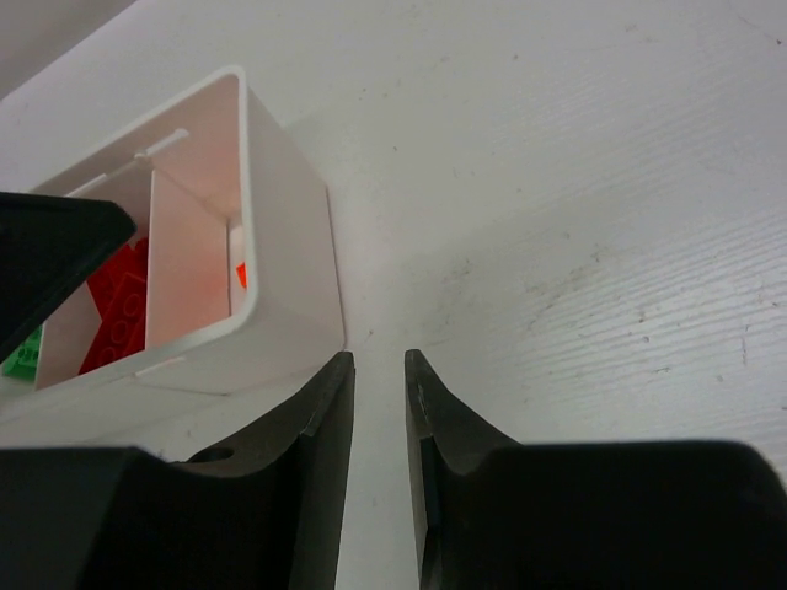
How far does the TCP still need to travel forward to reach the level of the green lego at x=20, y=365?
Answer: 0.104 m
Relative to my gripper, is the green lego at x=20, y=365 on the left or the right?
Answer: Left
